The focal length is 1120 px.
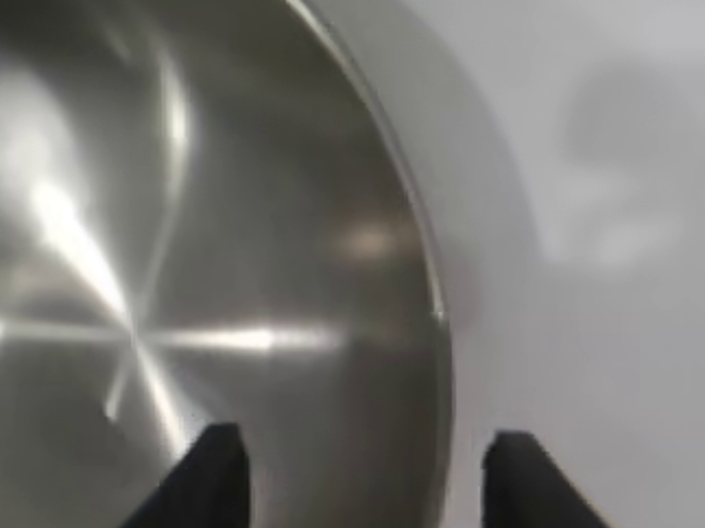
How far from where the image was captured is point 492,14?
0.32m

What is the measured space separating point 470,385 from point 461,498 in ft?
0.10

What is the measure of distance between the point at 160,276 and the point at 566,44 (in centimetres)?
13.5

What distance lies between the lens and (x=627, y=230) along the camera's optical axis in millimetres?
299

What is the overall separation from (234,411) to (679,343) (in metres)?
0.13

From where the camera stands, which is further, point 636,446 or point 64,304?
point 64,304

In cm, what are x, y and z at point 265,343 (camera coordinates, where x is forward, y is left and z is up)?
(32.2, 2.5, -2.3)

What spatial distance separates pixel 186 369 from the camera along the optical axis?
330mm

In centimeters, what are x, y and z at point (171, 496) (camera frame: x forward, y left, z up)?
(10.3, 1.6, -2.1)

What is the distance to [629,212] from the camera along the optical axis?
299mm

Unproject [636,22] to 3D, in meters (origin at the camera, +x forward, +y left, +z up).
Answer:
(0.302, -0.077, 0.066)

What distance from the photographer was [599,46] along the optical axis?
0.30 metres

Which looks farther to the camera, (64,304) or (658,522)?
(64,304)

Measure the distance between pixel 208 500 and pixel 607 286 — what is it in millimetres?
215

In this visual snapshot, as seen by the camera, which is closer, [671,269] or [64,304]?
[671,269]

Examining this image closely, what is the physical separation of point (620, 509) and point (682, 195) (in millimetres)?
84

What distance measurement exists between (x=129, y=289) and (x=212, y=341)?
0.03 metres

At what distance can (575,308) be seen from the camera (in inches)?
11.89

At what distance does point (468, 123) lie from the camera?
316mm

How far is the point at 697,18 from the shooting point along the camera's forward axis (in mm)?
297

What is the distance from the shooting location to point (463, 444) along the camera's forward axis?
31.0 centimetres
